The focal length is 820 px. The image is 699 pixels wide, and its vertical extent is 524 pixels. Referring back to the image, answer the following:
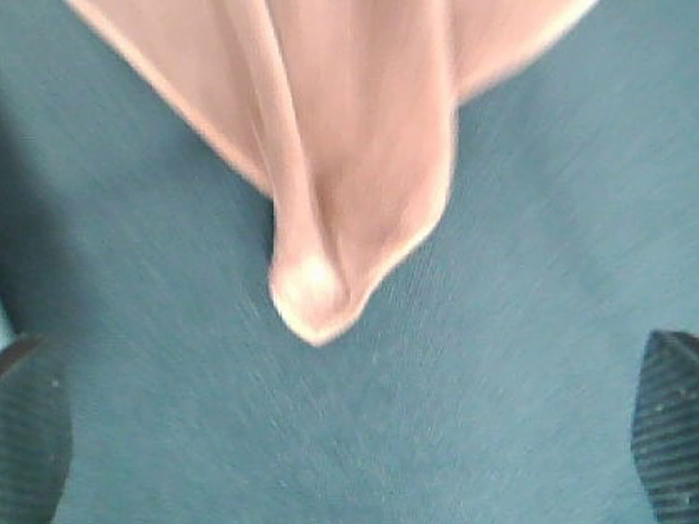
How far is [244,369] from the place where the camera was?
1.293 feet

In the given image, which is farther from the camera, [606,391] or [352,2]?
[606,391]

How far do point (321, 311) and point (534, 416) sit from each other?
11.8cm

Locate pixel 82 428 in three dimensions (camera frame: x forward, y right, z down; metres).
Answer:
(0.391, -0.123, 0.075)

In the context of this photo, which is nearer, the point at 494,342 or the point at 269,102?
the point at 269,102

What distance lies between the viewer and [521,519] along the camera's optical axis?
16.27 inches

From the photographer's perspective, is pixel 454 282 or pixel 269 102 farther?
pixel 454 282

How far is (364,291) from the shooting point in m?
0.38

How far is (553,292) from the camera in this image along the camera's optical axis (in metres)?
0.40

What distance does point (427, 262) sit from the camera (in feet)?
1.29

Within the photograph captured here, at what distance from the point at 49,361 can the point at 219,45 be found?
28.1cm

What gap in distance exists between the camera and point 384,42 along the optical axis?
1.196 feet

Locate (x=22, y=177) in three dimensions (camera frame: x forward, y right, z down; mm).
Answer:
(374, -148, -38)

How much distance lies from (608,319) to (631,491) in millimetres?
84

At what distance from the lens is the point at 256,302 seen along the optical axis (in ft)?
1.28

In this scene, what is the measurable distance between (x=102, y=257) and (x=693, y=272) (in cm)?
28.2

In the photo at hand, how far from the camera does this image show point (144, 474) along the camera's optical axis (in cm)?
39.6

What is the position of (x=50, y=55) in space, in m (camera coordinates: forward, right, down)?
(0.368, -0.135, -0.093)

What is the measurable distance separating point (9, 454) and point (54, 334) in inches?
11.74

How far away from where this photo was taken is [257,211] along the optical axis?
38.5 centimetres

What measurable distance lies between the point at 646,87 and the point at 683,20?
0.04m
